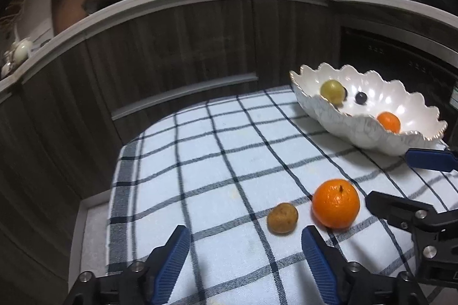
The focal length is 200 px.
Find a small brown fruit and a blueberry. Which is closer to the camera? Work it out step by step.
Small brown fruit: at (282, 218), depth: about 15.6 cm
Blueberry: at (361, 98), depth: about 32.2 cm
Compare the depths: 15.6 < 32.2
Closer to the camera: small brown fruit
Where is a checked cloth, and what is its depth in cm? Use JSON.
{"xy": [213, 166], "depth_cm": 23.4}
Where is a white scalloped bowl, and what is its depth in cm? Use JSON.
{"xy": [353, 122], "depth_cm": 19.2}
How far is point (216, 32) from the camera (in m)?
0.53
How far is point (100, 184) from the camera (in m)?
0.74
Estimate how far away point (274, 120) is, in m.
0.31
